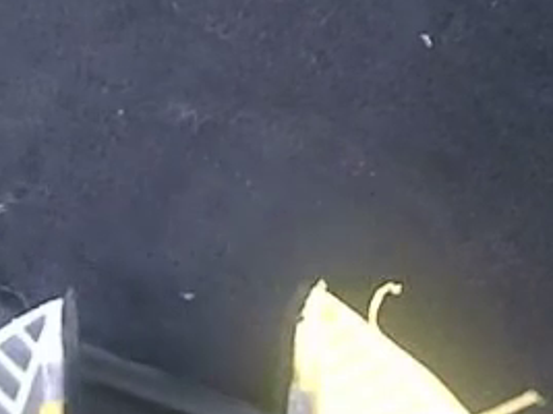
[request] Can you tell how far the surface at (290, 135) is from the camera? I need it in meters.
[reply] 0.134
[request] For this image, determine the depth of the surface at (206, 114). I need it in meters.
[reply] 0.131
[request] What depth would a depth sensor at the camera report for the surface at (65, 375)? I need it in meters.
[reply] 0.112
